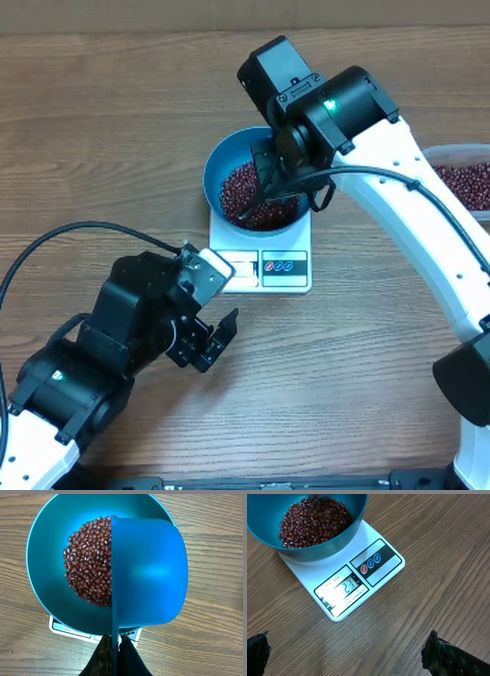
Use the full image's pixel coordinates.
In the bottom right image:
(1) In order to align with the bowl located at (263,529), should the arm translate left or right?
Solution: Left, I think.
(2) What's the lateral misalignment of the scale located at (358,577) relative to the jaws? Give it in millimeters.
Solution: About 16 millimeters right.
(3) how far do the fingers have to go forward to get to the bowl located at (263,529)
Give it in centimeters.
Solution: Around 17.4 centimeters to go.
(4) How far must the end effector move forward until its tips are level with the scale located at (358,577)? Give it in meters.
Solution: Something like 0.167 meters.
